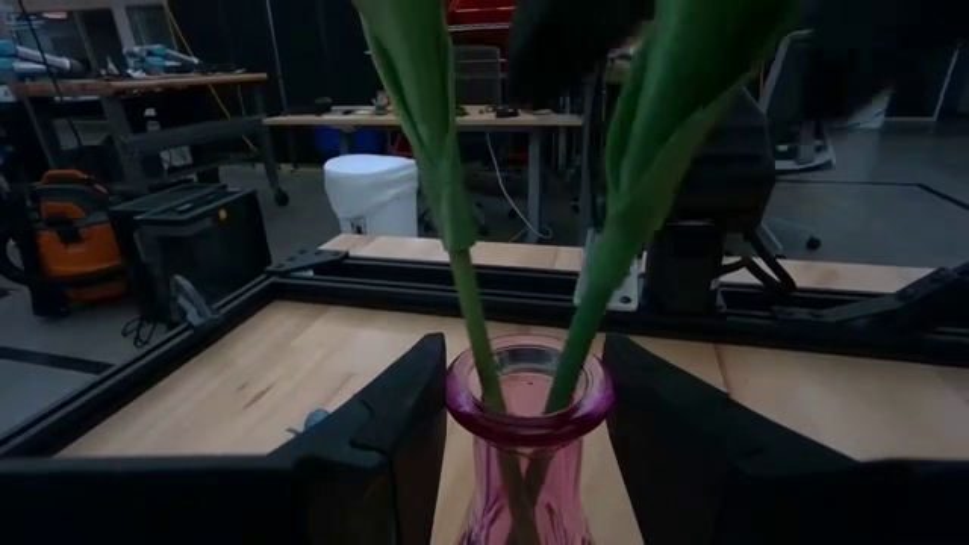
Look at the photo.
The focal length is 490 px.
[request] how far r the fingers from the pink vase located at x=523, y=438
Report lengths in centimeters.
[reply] 2.6
